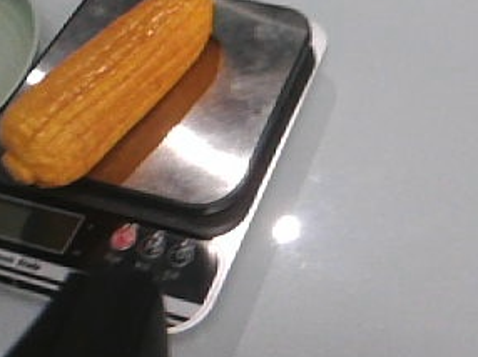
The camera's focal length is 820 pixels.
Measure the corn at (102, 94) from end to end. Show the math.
Real size: about 13.0 cm
Edge pixels: (9, 170), (213, 5)
Apparent size = sqrt((213 - 9)^2 + (170 - 5)^2) = 262 px
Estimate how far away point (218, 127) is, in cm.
40.2
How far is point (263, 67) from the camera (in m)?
0.428
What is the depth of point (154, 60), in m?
0.394
